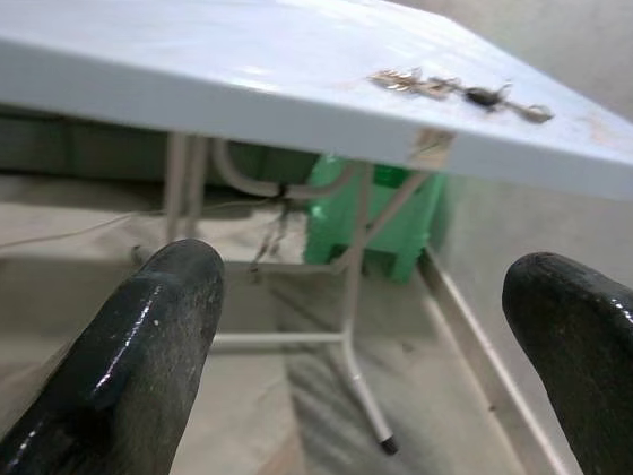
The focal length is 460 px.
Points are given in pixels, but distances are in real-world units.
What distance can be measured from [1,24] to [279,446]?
0.81 metres

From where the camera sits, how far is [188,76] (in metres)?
0.32

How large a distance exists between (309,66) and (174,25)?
0.405 feet

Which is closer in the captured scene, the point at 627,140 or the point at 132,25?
the point at 132,25

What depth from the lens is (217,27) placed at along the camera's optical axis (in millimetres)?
437

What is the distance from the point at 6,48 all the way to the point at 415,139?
28.7 cm

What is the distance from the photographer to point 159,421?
2.80 inches

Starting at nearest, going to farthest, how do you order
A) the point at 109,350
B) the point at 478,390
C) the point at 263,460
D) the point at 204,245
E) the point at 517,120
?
the point at 109,350 → the point at 204,245 → the point at 517,120 → the point at 263,460 → the point at 478,390

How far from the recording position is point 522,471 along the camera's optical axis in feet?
3.21

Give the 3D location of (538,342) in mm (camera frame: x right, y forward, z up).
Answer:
(43, 88, -20)

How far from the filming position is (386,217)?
887 millimetres

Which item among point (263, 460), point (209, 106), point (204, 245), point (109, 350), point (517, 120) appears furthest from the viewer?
point (263, 460)

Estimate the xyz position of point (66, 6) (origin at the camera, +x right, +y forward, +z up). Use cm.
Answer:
(-19.9, 37.1, 18.5)

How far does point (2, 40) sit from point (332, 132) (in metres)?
0.22

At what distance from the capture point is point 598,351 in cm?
7.1

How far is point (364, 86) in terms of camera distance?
1.311ft

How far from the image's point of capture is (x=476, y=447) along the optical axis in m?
1.00

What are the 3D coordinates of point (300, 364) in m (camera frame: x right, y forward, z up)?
(-0.035, 1.052, -0.287)

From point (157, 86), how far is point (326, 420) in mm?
814

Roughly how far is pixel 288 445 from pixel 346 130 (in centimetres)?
73.1

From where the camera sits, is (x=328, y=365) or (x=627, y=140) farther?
(x=328, y=365)

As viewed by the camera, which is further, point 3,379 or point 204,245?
point 3,379

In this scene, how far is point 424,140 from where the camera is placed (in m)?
0.38
